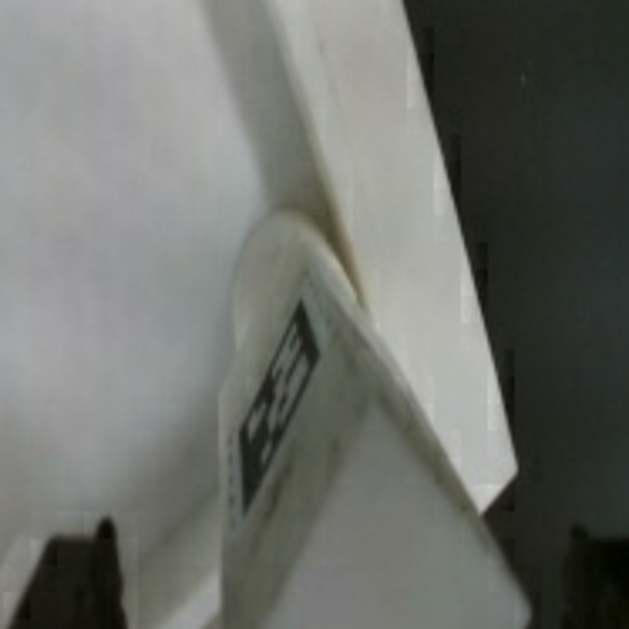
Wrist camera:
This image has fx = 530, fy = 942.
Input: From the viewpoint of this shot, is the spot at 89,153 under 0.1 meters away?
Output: No.
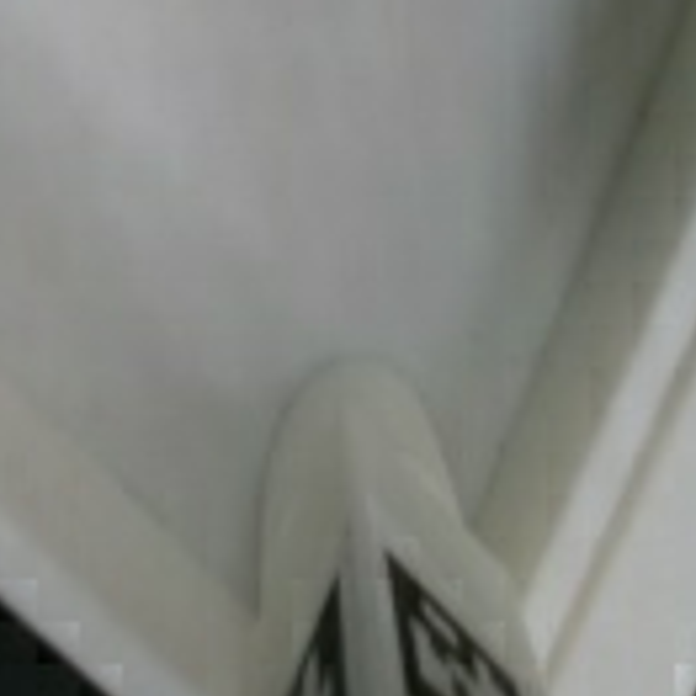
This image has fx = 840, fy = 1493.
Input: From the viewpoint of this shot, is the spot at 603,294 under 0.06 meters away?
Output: No.
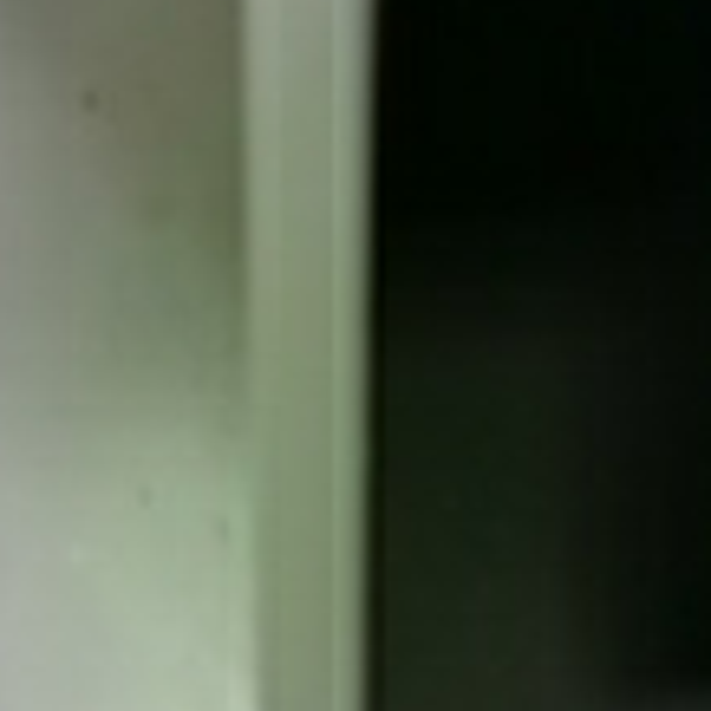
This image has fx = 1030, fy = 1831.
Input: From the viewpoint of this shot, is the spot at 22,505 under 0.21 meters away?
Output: Yes.
